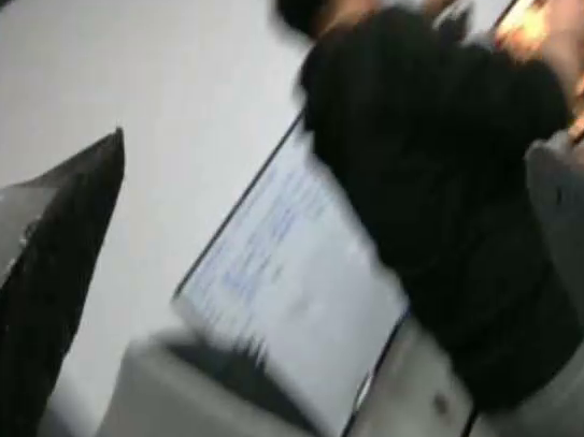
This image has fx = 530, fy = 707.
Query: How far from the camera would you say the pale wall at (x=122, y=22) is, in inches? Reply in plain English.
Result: The range from the camera to the pale wall at (x=122, y=22) is 114.7 in.
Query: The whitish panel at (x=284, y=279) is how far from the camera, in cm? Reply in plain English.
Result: The camera is separated from the whitish panel at (x=284, y=279) by 262.3 cm.
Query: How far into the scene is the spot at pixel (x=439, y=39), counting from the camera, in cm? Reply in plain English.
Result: The spot at pixel (x=439, y=39) appears at a camera distance of 82.9 cm.
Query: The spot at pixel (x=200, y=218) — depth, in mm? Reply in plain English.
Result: The camera sees the spot at pixel (x=200, y=218) at a depth of 2701 mm.
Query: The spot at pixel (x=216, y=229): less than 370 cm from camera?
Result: Yes.
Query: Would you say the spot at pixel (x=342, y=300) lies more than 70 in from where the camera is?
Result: Yes.
